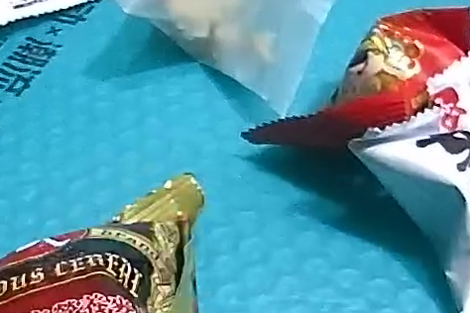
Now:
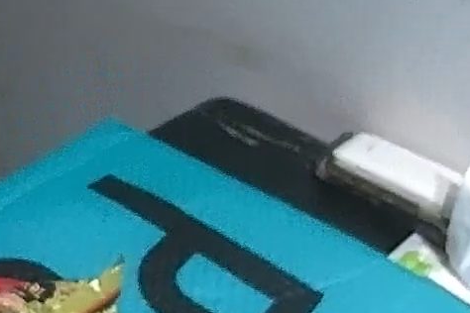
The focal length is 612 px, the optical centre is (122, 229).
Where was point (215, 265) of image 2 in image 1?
out of view
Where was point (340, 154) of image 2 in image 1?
out of view
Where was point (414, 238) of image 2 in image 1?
out of view
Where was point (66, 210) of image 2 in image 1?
out of view
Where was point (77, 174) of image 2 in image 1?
out of view
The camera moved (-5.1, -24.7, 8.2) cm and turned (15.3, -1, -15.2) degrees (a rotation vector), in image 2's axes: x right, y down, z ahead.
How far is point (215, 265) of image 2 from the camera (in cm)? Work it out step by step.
Match in image 1: out of view, so can't triangulate
Depth ≈ 37.3 cm
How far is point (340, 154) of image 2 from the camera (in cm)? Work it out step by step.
Match in image 1: out of view, so can't triangulate
Depth ≈ 44.2 cm
